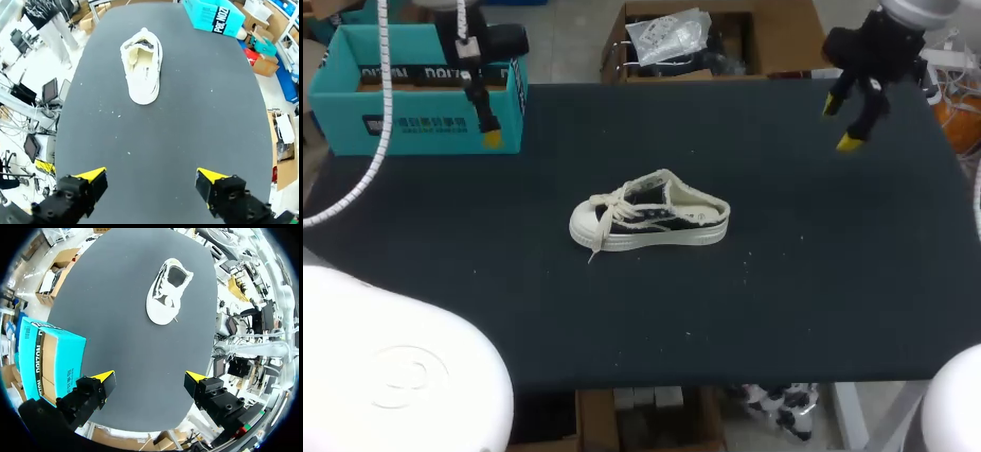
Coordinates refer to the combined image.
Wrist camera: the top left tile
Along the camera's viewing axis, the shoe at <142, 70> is 32.5 centimeters out.
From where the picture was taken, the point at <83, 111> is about 33.6 centimeters away.
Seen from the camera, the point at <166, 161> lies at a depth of 27.3 centimeters.
